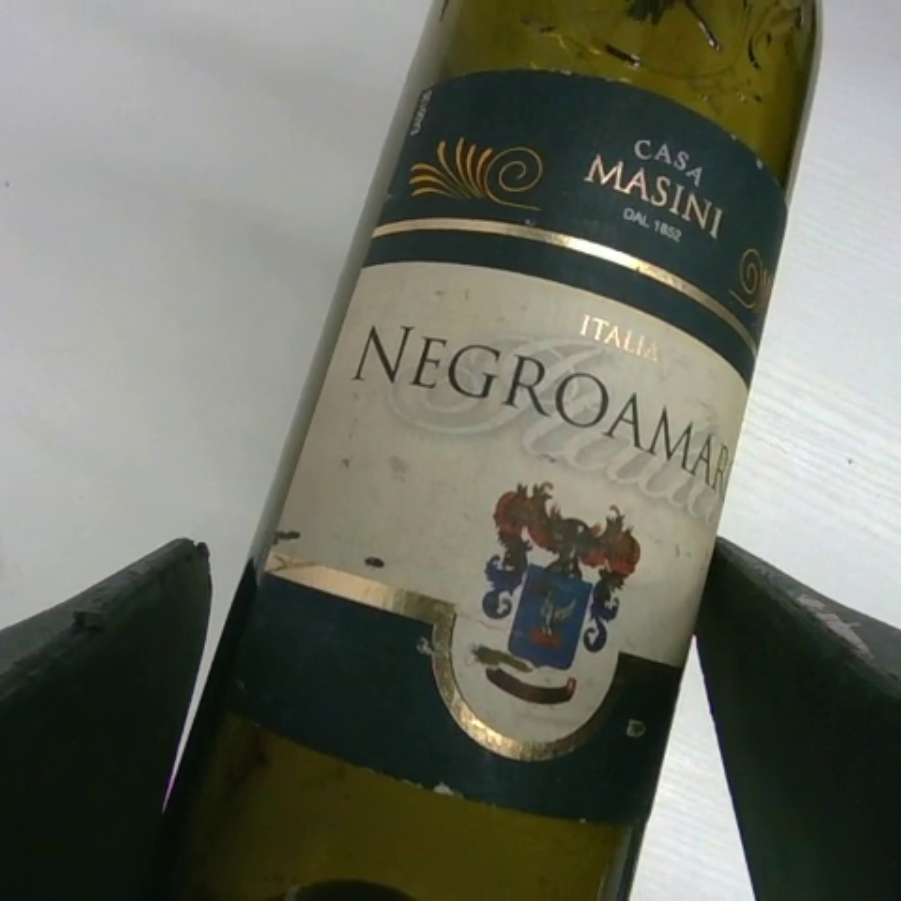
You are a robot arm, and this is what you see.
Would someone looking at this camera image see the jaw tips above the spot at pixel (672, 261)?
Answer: no
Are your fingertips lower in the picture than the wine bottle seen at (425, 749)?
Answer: no
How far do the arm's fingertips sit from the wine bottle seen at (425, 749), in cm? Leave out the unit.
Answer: 5.4
